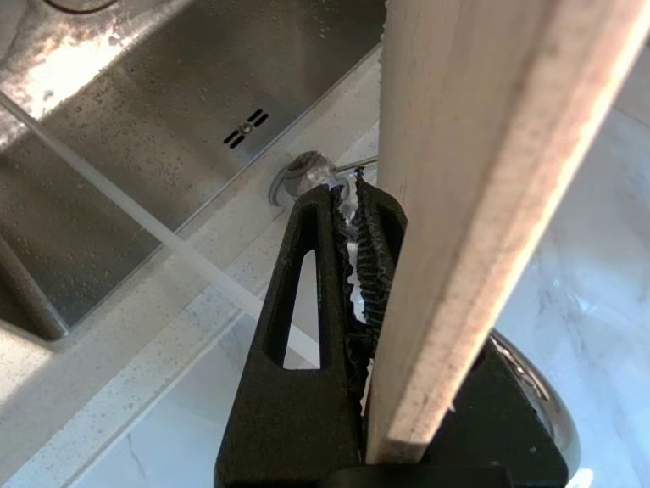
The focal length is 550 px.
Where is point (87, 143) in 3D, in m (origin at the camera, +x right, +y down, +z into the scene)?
(-0.227, -0.096, 0.502)

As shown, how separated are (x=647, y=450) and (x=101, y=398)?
0.504 metres

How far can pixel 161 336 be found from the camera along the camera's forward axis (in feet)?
1.761

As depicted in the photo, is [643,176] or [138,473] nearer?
[138,473]

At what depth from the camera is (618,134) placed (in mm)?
622

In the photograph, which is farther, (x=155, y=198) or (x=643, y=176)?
(x=643, y=176)

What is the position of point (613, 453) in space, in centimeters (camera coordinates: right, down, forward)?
(25.4, 18.5, 49.8)

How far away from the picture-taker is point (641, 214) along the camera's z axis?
0.587 metres

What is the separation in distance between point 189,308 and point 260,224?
0.364ft

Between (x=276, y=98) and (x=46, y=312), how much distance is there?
0.281 metres

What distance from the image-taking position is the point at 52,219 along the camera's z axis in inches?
18.86

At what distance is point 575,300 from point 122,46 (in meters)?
0.519

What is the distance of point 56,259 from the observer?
46.7cm

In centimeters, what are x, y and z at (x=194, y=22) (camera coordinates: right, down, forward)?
(-13.6, -22.9, 54.6)

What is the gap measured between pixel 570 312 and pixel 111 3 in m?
0.534

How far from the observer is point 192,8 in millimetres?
551

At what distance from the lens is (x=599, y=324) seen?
1.781 feet

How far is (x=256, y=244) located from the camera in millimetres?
566

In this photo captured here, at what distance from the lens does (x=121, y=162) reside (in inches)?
19.49

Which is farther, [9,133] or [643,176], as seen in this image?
[643,176]

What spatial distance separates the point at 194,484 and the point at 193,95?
0.362 m
